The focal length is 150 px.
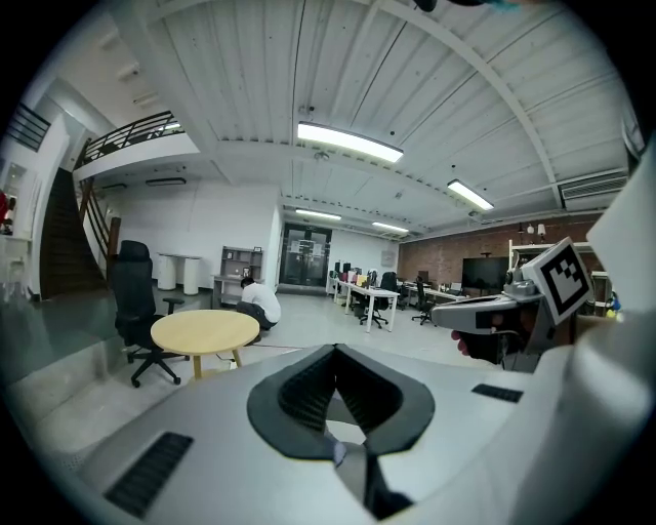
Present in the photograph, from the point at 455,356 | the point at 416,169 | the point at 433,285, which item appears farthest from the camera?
the point at 433,285

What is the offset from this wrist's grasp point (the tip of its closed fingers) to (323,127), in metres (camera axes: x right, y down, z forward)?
(-0.083, -1.420, 1.108)

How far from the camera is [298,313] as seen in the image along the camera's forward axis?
3346 millimetres

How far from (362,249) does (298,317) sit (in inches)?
123.51

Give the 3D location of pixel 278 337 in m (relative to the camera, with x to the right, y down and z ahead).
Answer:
(-0.767, 1.037, 2.076)

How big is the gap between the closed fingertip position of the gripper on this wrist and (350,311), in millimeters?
4061

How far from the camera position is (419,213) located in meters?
3.831

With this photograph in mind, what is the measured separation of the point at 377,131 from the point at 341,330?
3.084 metres

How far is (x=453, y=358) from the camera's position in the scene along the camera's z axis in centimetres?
168.4

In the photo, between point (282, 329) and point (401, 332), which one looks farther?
point (401, 332)

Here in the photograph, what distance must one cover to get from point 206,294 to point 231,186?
2400 mm

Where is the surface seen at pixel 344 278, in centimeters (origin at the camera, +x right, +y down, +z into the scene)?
(37.0, 31.4, 410.6)

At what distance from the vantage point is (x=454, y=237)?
3.815 m

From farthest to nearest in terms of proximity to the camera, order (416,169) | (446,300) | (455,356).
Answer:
(446,300) → (416,169) → (455,356)

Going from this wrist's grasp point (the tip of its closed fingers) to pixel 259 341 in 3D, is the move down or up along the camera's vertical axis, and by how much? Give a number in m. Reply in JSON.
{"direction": "down", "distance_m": 0.960}

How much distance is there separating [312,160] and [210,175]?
8.356ft

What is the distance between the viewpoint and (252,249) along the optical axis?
300.9cm

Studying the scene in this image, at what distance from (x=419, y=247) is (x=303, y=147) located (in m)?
4.920

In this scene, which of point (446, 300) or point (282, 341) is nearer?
point (282, 341)

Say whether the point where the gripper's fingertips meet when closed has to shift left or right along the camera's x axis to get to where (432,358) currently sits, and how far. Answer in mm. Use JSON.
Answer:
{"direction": "right", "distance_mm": 1397}

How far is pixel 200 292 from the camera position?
260.6 centimetres

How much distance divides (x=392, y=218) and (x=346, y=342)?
12.768ft

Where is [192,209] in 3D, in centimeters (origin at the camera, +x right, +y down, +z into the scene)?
(-310.7, -128.0, 266.5)

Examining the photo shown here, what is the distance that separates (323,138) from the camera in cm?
136.1

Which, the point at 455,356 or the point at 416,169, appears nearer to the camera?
the point at 455,356

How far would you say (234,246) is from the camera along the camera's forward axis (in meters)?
2.933

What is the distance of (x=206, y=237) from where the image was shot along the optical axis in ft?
9.089
